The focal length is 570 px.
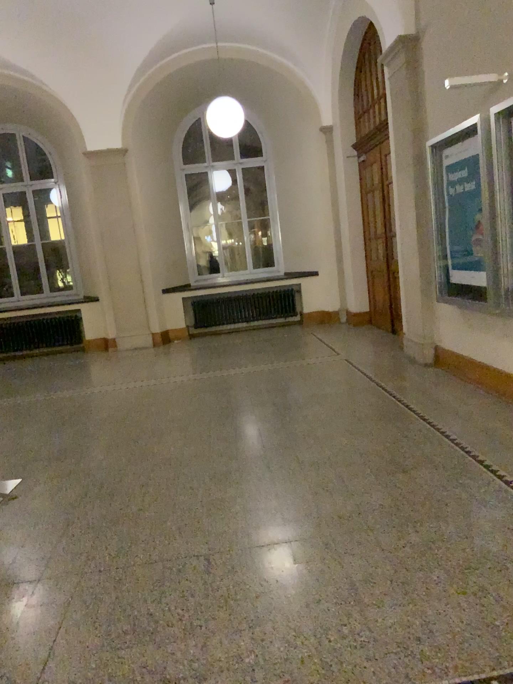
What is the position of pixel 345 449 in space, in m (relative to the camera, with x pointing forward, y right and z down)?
(3.85, 0.61, 0.78)

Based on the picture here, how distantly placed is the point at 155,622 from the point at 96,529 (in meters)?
0.97

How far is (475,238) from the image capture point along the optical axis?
181 inches

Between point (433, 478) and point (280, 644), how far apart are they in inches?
60.5

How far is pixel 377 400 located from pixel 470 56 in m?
2.82

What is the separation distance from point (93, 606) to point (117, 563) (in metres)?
0.32

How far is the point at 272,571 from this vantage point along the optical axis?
249cm

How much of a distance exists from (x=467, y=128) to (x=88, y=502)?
384cm

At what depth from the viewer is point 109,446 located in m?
4.45

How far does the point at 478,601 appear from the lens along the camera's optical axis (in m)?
2.15

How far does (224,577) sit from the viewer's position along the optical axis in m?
2.49

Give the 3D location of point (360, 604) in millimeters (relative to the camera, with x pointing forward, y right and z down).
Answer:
(2213, 410, 1048)

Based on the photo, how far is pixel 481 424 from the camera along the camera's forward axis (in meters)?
4.03

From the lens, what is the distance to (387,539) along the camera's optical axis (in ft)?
8.68

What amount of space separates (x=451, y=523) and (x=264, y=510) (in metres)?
0.96

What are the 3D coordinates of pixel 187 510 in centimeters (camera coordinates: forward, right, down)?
(319, -38, 99)

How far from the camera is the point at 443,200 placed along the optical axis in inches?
196

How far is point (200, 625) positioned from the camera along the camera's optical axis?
7.19 ft
